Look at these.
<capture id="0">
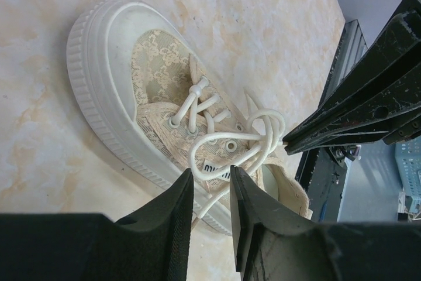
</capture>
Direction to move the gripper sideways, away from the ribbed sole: right.
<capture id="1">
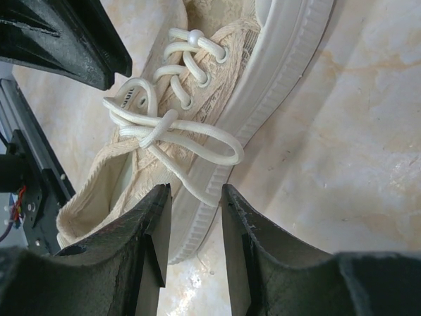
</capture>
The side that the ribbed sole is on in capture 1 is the right.
